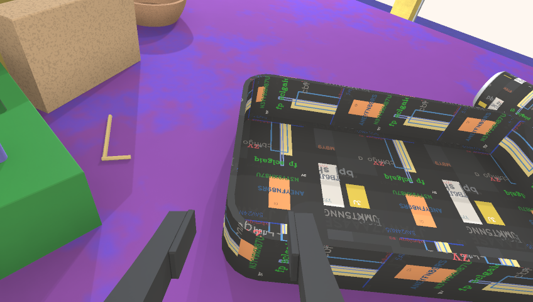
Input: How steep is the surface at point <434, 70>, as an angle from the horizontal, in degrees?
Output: 0 deg.
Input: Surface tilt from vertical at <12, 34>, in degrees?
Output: 0 deg.
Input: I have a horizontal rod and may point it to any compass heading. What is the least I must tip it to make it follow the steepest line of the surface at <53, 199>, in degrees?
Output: 90 deg.
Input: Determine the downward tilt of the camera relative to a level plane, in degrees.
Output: 42 deg.
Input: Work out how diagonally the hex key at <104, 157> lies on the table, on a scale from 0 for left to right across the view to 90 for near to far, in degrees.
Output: 75 deg.
